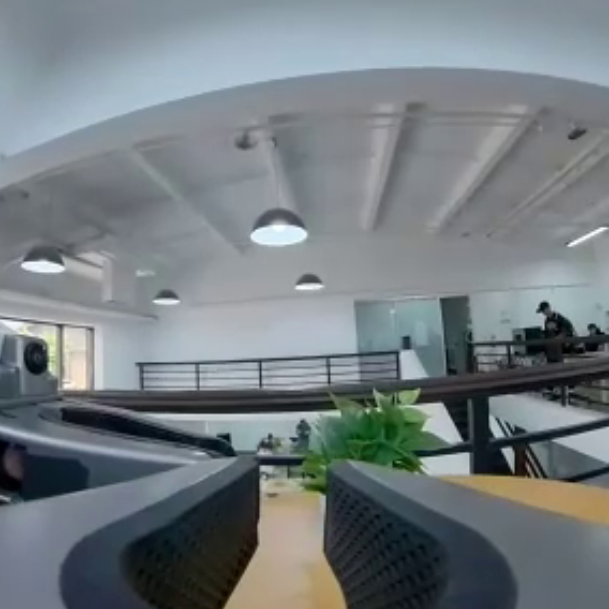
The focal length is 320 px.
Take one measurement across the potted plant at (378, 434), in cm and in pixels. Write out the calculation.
Real size ≈ 20.4 cm
Endpoints: (309, 448), (423, 426)
Apparent size = sqrt((423 - 309)^2 + (448 - 426)^2) = 116 px
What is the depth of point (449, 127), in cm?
330.6
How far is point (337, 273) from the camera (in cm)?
602.3
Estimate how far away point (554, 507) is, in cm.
48.8
